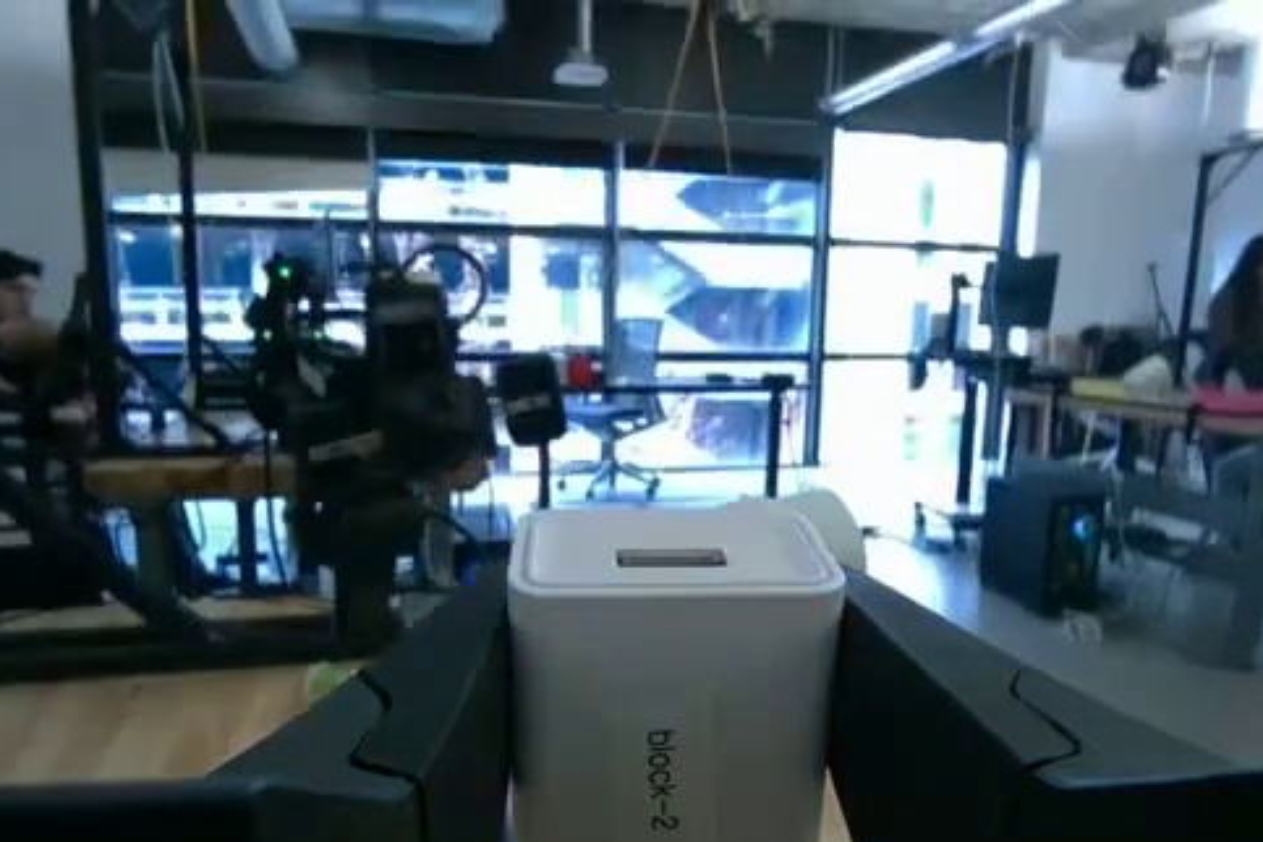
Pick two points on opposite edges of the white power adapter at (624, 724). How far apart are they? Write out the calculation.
Actual span ≈ 3.3 cm
Edge pixels: (516, 724), (825, 724)
Span in the image = 825 − 516 = 309 px
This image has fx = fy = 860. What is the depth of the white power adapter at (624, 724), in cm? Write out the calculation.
Depth = focal length × actual span / span in the image = 860 × 3.3 / 309 = 9.2 cm
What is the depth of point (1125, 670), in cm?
270.7
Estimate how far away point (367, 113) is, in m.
4.062
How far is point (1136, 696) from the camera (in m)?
2.521
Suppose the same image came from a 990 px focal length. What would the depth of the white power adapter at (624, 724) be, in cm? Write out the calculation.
Depth = focal length × actual span / span in the image = 990 × 3.3 / 309 = 10.6 cm
